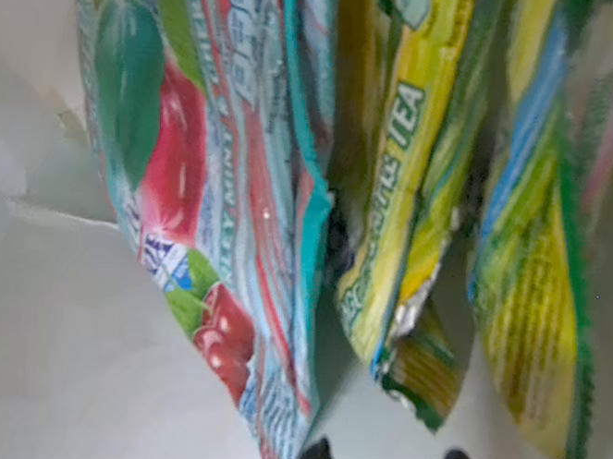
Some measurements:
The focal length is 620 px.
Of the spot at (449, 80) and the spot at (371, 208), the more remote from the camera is the spot at (371, 208).
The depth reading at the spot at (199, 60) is one hundred thirty-one millimetres.
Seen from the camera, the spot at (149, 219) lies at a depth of one hundred sixty-two millimetres.
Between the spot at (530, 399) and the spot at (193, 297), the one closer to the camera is the spot at (530, 399).
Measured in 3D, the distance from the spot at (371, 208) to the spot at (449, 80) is thirty millimetres.
